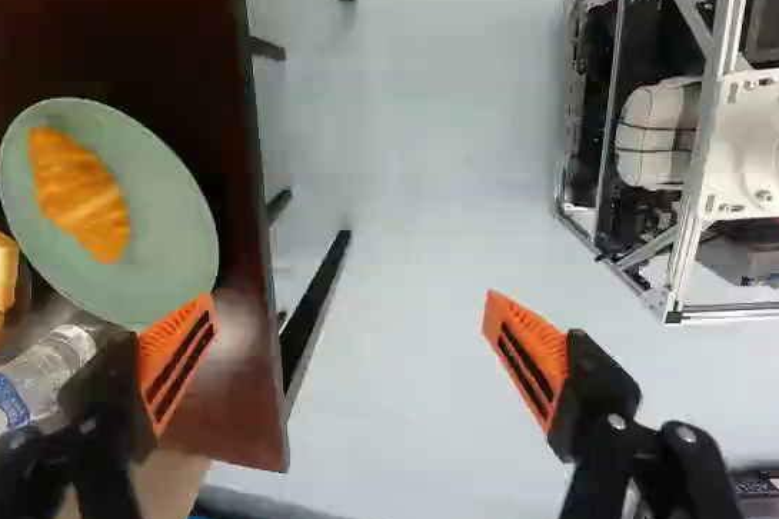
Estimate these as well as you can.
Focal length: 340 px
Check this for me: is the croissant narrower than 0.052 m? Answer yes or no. no
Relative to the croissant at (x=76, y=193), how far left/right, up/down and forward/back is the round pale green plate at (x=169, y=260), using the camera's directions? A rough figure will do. right: 0.06 m, down: 0.07 m, forward: 0.05 m
